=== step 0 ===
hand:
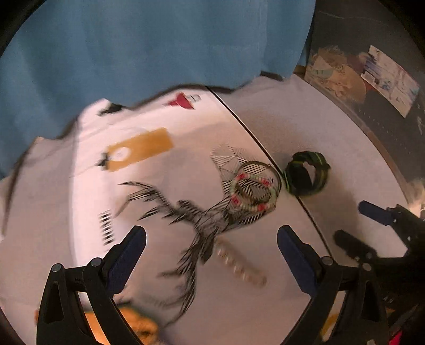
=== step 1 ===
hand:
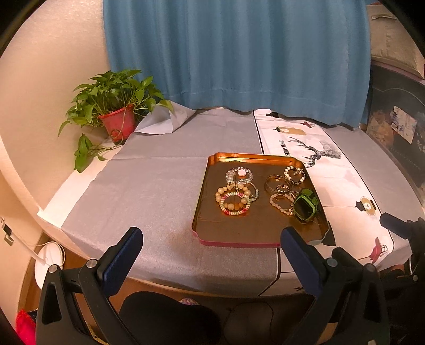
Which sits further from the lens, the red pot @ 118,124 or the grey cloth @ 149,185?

the red pot

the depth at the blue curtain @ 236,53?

about 51.4 centimetres

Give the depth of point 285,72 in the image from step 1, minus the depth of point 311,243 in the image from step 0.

34.7 centimetres

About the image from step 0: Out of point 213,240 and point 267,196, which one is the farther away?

point 267,196

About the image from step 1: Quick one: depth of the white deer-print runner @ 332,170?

about 37.9 centimetres

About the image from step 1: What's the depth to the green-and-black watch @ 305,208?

about 26.3 centimetres

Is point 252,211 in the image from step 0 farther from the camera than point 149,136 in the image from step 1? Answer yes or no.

no

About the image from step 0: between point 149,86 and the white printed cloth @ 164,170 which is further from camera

point 149,86

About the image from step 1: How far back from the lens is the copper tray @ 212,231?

about 28.0 centimetres

